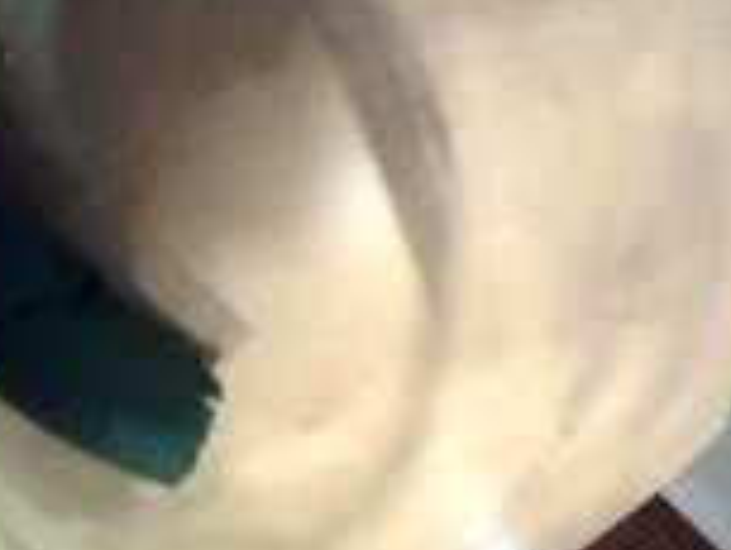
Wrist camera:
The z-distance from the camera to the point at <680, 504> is eight hundred thirty-six millimetres.
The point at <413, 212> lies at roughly eighty millimetres from the camera.
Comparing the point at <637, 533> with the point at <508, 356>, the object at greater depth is the point at <637, 533>.
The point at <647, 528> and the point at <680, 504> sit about one hundred fifty-five millimetres from each other.
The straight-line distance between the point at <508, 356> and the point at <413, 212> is fifty-six millimetres.
